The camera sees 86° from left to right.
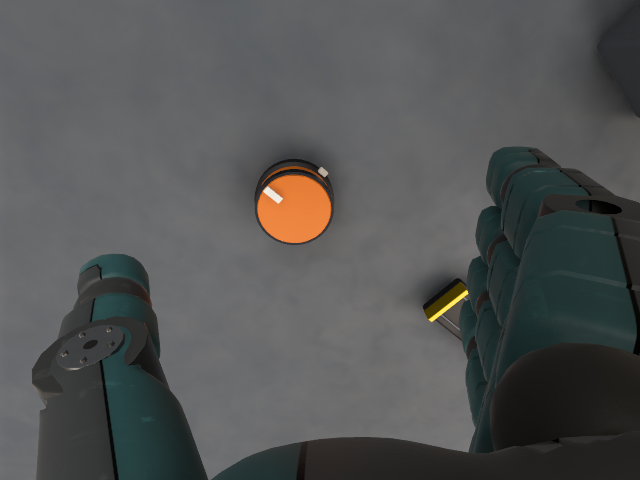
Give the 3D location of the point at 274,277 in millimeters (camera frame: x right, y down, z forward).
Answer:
(-45, 37, 339)

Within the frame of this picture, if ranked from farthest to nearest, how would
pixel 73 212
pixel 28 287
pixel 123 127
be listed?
1. pixel 28 287
2. pixel 73 212
3. pixel 123 127

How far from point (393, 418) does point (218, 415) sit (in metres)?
0.226

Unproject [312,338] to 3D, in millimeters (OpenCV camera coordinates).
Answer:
(-8, 109, 379)

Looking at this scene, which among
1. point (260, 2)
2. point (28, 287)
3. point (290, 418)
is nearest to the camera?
point (260, 2)

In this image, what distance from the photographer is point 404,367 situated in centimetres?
40.9

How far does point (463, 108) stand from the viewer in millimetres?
276

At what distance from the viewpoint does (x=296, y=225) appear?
280 millimetres

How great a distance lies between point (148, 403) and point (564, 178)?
138 millimetres

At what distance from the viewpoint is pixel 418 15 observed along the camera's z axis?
24.4 centimetres

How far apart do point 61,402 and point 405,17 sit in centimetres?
28.4

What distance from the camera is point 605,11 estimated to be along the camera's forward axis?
25.0 centimetres

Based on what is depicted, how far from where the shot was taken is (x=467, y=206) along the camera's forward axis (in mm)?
316

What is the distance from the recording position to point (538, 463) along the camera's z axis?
36 millimetres

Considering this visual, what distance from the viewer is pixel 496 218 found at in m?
0.154

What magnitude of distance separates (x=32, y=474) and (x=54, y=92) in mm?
508

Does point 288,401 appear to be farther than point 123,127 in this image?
Yes

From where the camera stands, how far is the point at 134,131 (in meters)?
0.269

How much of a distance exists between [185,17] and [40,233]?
0.223m

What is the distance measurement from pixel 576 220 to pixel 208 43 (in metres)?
0.255

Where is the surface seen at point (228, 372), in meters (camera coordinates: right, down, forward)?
(-0.105, 0.153, 0.395)

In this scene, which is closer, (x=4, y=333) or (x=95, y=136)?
(x=95, y=136)

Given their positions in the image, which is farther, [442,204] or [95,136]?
[442,204]
